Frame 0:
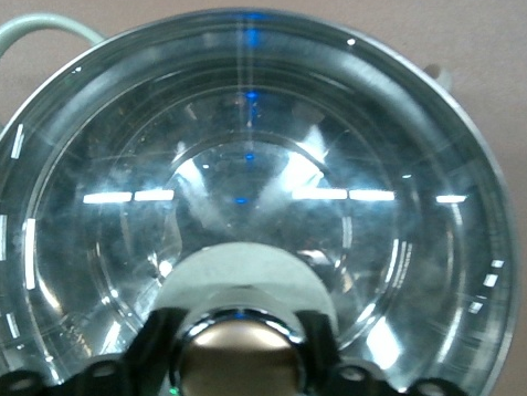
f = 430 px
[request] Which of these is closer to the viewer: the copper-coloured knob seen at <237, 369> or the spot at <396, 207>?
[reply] The copper-coloured knob seen at <237, 369>.
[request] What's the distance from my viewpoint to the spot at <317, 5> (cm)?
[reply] Approximately 29 centimetres.
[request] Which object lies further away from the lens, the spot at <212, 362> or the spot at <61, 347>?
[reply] The spot at <61, 347>.
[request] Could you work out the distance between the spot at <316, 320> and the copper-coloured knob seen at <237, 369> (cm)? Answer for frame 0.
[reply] Approximately 3 centimetres.
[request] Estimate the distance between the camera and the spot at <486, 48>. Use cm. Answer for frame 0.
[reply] Approximately 29 centimetres.
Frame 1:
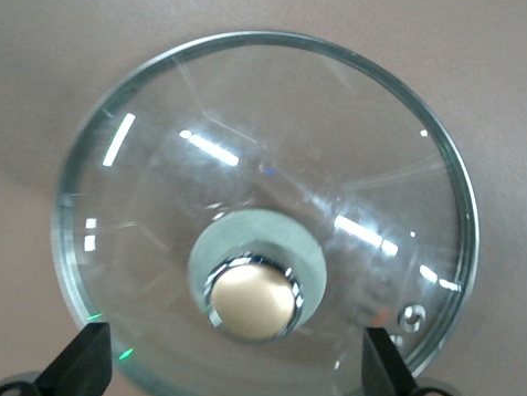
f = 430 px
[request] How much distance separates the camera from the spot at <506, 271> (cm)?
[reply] Approximately 24 centimetres.
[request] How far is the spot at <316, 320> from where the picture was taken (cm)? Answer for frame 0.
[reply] Approximately 15 centimetres.
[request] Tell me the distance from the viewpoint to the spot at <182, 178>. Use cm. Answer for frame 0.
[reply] Approximately 21 centimetres.
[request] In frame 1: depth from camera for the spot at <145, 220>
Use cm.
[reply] Approximately 25 centimetres.
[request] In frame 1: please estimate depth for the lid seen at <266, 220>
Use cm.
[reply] Approximately 20 centimetres.
